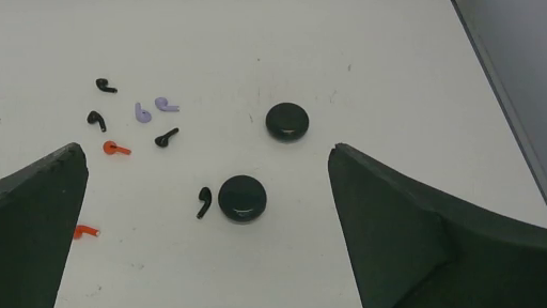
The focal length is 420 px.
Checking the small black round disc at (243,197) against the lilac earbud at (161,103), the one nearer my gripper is the small black round disc.
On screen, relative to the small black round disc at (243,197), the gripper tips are higher.
